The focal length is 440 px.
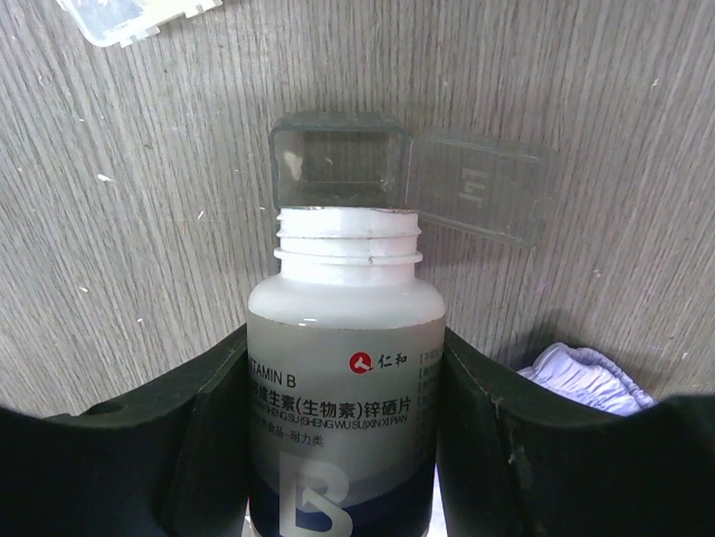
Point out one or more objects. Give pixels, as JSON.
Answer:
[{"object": "small clear container", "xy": [341, 165]}]

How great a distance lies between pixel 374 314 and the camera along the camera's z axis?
92 mm

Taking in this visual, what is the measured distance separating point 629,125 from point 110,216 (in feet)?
0.591

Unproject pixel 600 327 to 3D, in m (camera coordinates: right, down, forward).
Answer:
(0.111, 0.024, 0.194)

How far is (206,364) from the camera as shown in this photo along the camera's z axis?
0.100 meters

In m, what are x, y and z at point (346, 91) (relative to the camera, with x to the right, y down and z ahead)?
(-0.001, -0.056, 0.134)

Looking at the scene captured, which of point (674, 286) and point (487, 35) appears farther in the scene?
point (674, 286)

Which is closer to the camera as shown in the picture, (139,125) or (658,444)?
(658,444)

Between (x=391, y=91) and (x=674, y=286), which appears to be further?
(x=674, y=286)

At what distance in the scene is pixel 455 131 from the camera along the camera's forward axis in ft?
0.469

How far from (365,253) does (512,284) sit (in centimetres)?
10.4

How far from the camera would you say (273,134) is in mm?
140

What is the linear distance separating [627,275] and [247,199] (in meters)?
0.154

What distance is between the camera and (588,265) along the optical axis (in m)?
0.175

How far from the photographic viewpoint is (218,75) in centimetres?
13.0

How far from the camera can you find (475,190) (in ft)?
0.396

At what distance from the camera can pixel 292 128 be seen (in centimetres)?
13.9

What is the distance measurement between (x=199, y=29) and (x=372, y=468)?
0.124 meters
